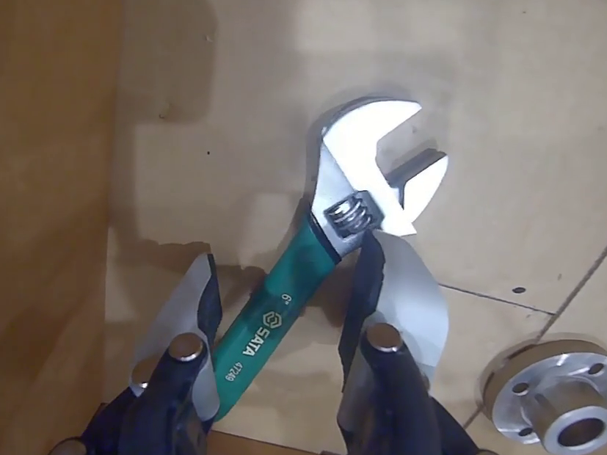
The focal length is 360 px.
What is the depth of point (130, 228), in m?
0.129
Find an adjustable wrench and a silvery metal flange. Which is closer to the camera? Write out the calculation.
Adjustable wrench: at (353, 198), depth ≈ 11.5 cm
Silvery metal flange: at (555, 395), depth ≈ 13.5 cm
Depths: 11.5 < 13.5
Closer to the camera: adjustable wrench
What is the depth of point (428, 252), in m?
0.126
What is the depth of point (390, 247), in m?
0.109
